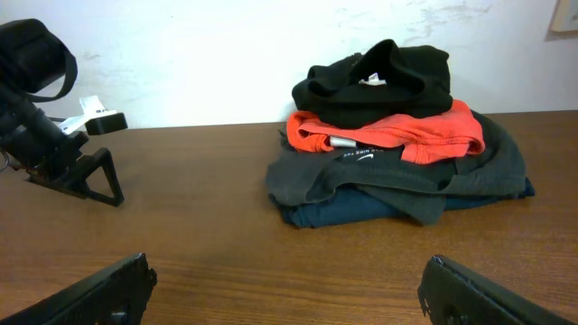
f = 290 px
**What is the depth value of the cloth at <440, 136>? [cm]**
The cloth at <440, 136> is at a depth of 31.2 cm.

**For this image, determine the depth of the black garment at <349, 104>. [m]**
Along the camera's viewing axis, the black garment at <349, 104> is 0.340 m out.

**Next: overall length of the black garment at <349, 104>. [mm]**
The object referred to as the black garment at <349, 104> is roughly 213 mm long.

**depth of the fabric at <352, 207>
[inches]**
Seen from the camera, the fabric at <352, 207> lies at a depth of 13.1 in.

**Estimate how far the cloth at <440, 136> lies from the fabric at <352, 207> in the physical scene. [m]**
The 3D distance between the fabric at <352, 207> and the cloth at <440, 136> comes to 0.121 m.

